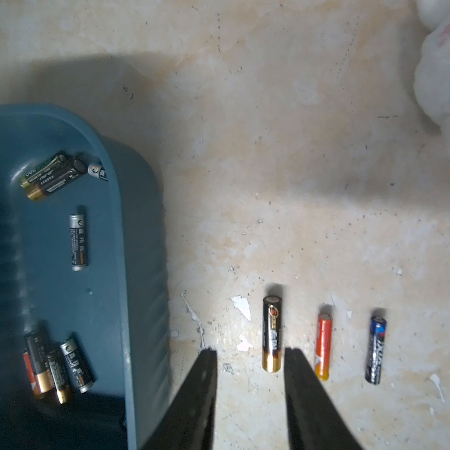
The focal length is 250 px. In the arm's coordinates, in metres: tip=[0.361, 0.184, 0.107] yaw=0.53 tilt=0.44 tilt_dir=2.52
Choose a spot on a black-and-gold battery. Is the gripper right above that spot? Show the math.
Black-and-gold battery: at (273, 302)
Where the gripper would land: (268, 286)
Offset right in the image ≈ 0.004 m
Offset up in the image ≈ -0.007 m
Image right, in the arm's axes = (cos(yaw), sin(yaw)) = (cos(0.53), sin(0.53)) = (0.863, 0.506)
Image up, in the arm's axes = (-sin(yaw), cos(yaw)) = (-0.506, 0.863)
Move = offset right * image right + offset up * image up = 0.004 * (0.863, 0.506) + (-0.007) * (-0.506, 0.863) = (0.007, -0.004) m
New position = tip + move = (0.361, 0.184) + (0.007, -0.004) = (0.368, 0.180) m
Length of the move = sqrt(0.007^2 + (-0.004)^2) = 0.008 m
Lined up (within 0.02 m)? 0.008 < 0.02, so yes
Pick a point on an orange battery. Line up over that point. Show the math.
Orange battery: at (325, 319)
Where the gripper would land: (268, 286)
Offset right in the image ≈ 0.040 m
Offset up in the image ≈ -0.017 m
Image right, in the arm's axes = (cos(yaw), sin(yaw)) = (cos(0.53), sin(0.53)) = (0.863, 0.506)
Image up, in the arm's axes = (-sin(yaw), cos(yaw)) = (-0.506, 0.863)
Move = offset right * image right + offset up * image up = 0.040 * (0.863, 0.506) + (-0.017) * (-0.506, 0.863) = (0.043, 0.006) m
New position = tip + move = (0.361, 0.184) + (0.043, 0.006) = (0.404, 0.190) m
Length of the move = sqrt(0.043^2 + 0.006^2) = 0.043 m
Lined up before moving (within 0.02 m)? 0.043 >= 0.02, so no
